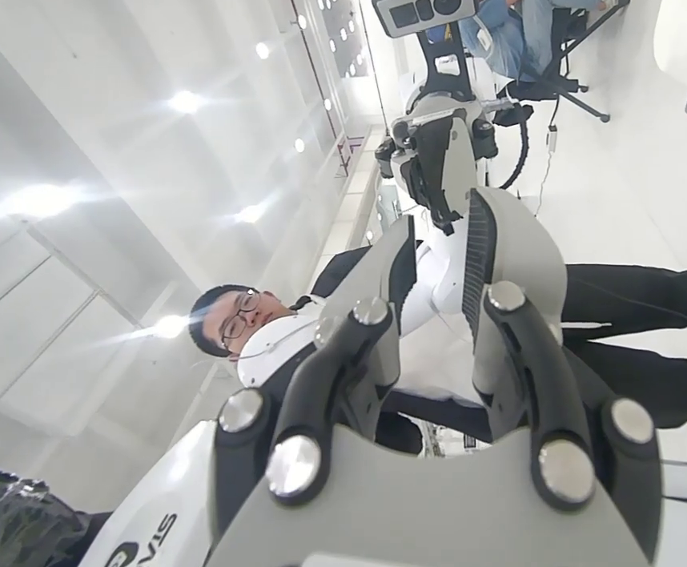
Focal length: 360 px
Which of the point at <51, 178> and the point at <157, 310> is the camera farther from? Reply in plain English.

From the camera's viewpoint, the farther of the point at <51, 178> and the point at <157, 310> is the point at <157, 310>.

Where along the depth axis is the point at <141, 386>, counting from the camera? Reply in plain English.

The distance from the camera to the point at <141, 386> is 3.93 m.

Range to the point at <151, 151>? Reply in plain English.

The distance between the lens and the point at <151, 151> is 3.82 m.

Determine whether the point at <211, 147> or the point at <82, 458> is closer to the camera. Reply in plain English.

Between the point at <211, 147> and the point at <82, 458>, the one more in the foreground is the point at <82, 458>.

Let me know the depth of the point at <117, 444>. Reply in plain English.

The point at <117, 444> is at a depth of 3.82 m.

